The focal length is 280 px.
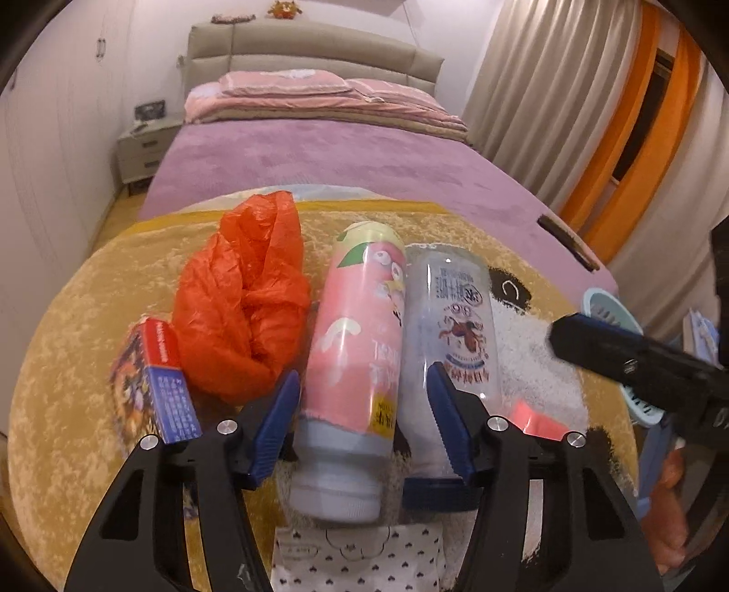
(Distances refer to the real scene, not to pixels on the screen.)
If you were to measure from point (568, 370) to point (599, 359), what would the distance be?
16.1 centimetres

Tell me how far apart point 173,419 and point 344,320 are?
0.089 metres

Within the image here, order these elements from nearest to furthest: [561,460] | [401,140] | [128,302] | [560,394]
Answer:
[561,460]
[128,302]
[560,394]
[401,140]

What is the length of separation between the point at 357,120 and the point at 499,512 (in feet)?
5.195

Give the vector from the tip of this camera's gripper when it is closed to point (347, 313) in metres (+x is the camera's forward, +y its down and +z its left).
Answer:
(0.002, -0.029, 0.008)

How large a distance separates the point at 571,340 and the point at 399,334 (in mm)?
81

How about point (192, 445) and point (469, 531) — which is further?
point (469, 531)

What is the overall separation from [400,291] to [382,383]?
0.055 meters

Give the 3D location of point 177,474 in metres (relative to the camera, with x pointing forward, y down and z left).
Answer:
(0.056, 0.050, 0.054)

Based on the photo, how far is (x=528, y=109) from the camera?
58.89 inches

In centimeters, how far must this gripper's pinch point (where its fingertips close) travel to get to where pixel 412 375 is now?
2.3

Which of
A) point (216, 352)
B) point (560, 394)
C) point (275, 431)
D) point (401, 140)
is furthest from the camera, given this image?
point (401, 140)

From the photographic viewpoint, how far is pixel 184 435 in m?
0.083

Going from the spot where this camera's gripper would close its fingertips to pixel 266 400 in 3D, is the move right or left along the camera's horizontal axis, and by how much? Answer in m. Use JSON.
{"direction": "left", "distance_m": 0.034}

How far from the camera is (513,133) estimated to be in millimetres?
1701

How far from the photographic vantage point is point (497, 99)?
171.6cm

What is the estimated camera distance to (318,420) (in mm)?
104

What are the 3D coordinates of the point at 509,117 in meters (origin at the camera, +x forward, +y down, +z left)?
(1.688, -1.509, -1.178)

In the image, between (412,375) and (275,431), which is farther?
(412,375)

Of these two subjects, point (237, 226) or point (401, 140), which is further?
point (401, 140)

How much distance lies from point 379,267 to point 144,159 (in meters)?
1.966

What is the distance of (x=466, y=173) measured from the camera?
3.585ft

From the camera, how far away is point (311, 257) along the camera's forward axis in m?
0.211

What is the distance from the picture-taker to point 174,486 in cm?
5.3

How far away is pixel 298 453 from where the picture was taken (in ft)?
0.333

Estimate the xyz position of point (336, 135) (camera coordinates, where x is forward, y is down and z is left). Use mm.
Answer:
(1031, -705, 122)

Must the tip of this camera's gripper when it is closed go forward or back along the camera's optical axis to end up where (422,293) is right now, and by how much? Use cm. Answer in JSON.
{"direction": "forward", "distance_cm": 2.7}
